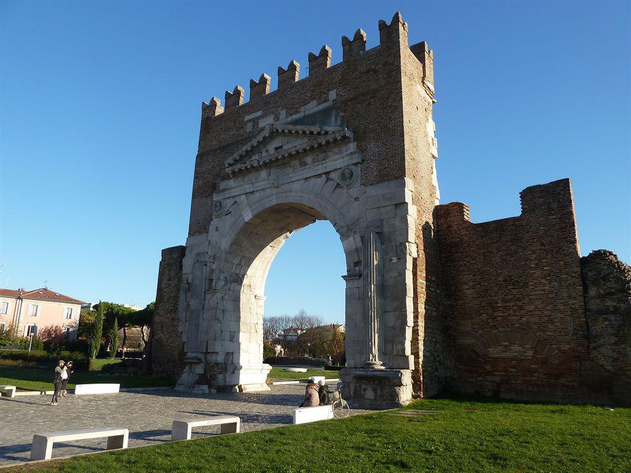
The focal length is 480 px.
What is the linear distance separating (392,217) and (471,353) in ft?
13.9

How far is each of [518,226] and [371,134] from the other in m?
4.73

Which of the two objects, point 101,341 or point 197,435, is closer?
point 197,435

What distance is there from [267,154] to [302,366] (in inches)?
885

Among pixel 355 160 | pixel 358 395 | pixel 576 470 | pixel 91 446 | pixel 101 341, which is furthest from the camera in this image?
pixel 101 341

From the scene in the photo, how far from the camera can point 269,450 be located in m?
6.15

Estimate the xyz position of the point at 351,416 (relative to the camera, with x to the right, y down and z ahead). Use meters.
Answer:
(0.68, 3.42, 9.09)

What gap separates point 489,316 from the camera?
41.8ft

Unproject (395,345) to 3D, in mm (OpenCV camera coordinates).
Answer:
(1952, 2640, 11617)

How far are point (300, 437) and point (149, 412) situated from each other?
188 inches

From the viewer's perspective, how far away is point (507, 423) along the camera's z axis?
7.95 meters

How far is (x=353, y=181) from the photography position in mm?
13680

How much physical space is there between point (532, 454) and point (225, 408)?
7224 mm

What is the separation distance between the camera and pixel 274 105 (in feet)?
55.4

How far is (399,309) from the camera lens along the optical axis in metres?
11.8

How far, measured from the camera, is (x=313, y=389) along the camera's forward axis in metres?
9.44

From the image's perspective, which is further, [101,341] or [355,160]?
[101,341]

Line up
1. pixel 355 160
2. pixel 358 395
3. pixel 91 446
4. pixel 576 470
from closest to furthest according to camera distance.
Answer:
pixel 576 470 < pixel 91 446 < pixel 358 395 < pixel 355 160

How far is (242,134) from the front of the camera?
17.6 meters

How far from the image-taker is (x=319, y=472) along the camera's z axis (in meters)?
5.26

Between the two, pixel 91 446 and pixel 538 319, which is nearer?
pixel 91 446

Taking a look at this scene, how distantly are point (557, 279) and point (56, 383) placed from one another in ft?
40.8

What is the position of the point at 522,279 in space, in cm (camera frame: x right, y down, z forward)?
(537, 111, 1244)
